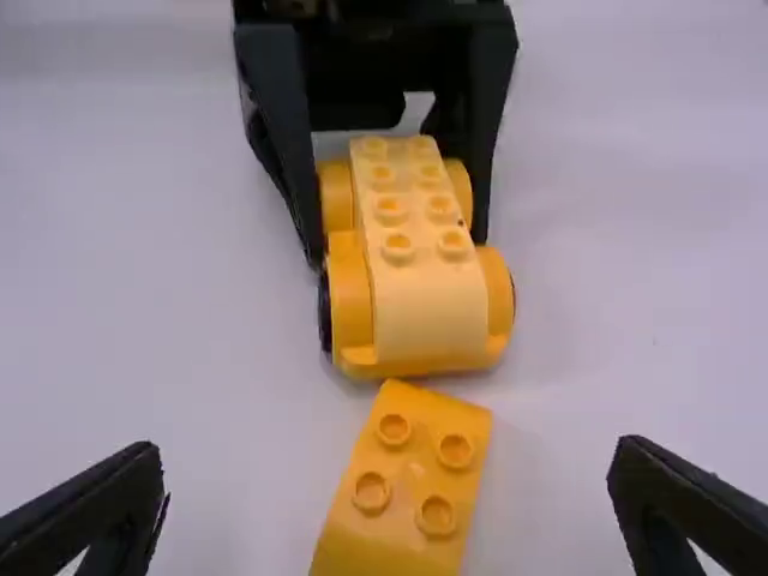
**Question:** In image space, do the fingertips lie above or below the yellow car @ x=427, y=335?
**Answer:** below

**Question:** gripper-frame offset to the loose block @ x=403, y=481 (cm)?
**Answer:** right: 0.4, down: 2.1, forward: 1.5

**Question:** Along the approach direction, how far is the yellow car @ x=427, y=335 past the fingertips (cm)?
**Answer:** 4.8

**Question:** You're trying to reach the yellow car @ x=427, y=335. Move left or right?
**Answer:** right

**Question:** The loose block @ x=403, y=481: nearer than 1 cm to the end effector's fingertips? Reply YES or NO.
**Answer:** NO

